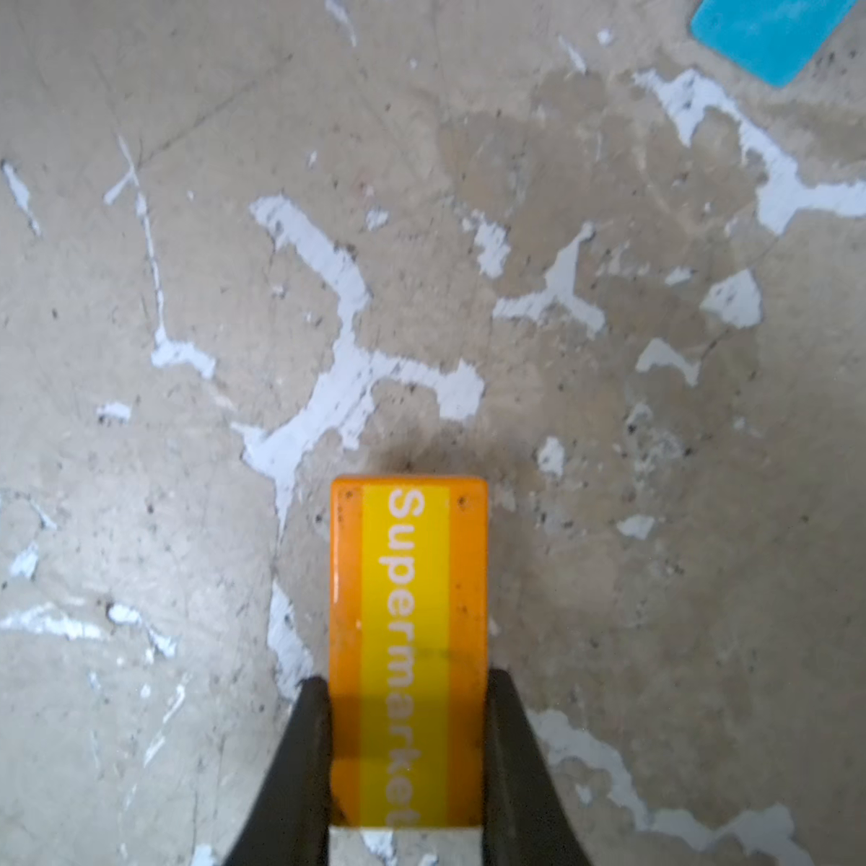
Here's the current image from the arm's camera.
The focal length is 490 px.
Q: 1.3 cm: is the orange block wider than that? Return a boolean.
A: true
Q: i need the depth for the orange block
(Unit: cm) Leave out the unit.
A: 9
